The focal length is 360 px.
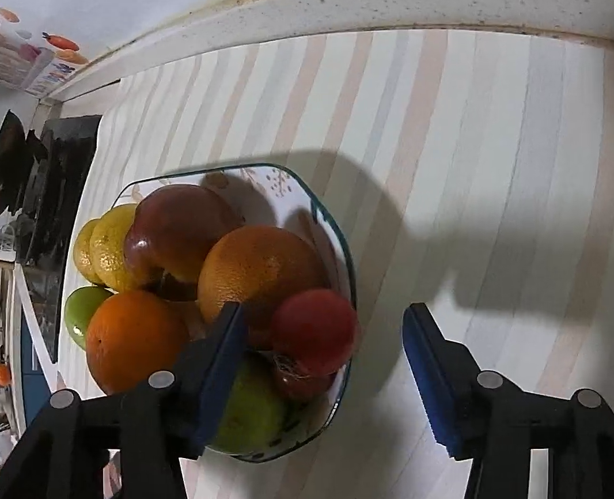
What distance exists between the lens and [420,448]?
139 mm

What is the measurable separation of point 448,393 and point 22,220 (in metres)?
0.781

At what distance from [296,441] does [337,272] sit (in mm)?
79

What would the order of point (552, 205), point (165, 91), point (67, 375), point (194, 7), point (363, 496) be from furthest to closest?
point (67, 375), point (165, 91), point (194, 7), point (363, 496), point (552, 205)

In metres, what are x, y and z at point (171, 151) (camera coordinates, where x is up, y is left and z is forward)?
(0.083, 0.119, 0.287)

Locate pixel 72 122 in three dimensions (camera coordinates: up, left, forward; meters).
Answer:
(0.238, 0.469, 0.560)

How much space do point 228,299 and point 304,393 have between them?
0.163ft

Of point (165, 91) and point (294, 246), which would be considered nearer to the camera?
point (294, 246)

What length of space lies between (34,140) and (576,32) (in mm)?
1052

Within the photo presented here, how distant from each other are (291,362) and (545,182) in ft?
0.398

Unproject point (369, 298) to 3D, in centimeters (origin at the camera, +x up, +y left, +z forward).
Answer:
(-2.3, -2.9, 16.4)

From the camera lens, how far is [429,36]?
157 millimetres

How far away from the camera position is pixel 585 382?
0.102 metres

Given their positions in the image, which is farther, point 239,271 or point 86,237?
point 86,237

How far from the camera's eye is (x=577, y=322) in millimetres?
108

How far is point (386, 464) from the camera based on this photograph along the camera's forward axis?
0.482 feet

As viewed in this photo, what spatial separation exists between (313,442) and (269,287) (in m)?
0.099

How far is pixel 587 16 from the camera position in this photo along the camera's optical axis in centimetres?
9.4

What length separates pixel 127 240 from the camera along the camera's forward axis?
6.73 inches

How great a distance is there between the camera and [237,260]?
0.137 meters

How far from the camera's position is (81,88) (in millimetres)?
531

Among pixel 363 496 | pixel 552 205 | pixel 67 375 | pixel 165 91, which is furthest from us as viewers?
pixel 67 375

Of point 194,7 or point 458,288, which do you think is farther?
point 194,7
